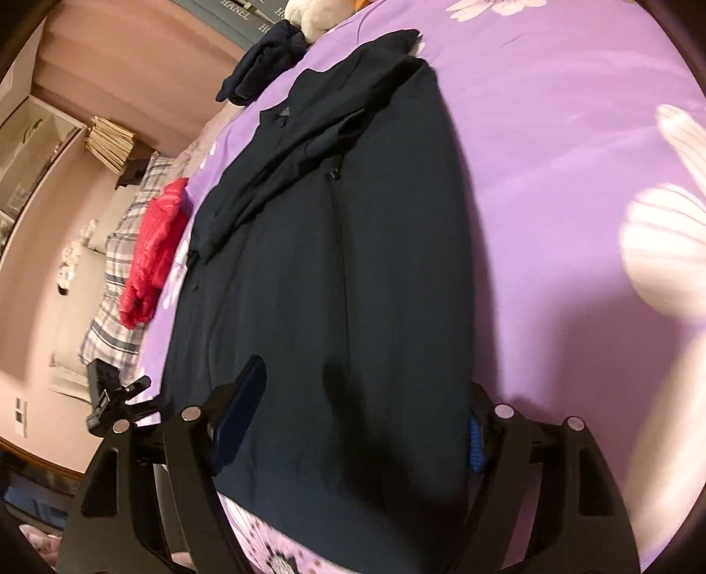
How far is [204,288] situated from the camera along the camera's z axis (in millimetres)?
368

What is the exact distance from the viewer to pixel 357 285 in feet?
0.524

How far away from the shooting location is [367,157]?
8.00 inches

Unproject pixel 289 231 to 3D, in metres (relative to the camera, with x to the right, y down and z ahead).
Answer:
(-0.055, -0.050, 0.235)

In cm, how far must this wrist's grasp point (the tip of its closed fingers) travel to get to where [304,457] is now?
6.7

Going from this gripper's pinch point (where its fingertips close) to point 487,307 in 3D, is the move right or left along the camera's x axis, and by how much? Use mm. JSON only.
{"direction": "right", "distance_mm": 61}

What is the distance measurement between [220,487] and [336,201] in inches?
10.96

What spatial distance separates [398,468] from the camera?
9.6 centimetres

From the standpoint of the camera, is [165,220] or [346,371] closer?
[346,371]

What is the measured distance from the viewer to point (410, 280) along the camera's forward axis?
0.442 feet

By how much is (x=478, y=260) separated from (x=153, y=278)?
0.940 metres

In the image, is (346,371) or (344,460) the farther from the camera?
(346,371)

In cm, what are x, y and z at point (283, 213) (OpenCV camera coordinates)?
(-6.8, -7.6, 26.3)

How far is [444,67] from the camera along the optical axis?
0.197 metres

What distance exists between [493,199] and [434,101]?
11.7cm

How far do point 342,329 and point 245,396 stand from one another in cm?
7.5

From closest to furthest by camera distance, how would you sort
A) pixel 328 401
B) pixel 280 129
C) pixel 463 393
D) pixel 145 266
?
pixel 463 393 < pixel 328 401 < pixel 280 129 < pixel 145 266

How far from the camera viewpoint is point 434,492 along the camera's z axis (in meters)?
0.079

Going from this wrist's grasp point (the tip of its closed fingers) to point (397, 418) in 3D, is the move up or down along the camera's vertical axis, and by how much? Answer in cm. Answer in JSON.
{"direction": "down", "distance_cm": 2.0}

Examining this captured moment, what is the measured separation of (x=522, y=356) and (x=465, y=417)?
0.035 m

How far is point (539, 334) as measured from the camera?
91mm

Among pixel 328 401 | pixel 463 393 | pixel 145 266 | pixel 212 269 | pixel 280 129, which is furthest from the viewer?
pixel 145 266

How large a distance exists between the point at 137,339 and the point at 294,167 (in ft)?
3.432

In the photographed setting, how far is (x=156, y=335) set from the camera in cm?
61.4

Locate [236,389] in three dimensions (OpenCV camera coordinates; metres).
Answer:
(-0.041, 0.036, 0.088)

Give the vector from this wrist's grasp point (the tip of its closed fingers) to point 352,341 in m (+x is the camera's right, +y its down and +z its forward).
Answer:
(0.000, -0.008, 0.017)

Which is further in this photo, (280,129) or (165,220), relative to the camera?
(165,220)
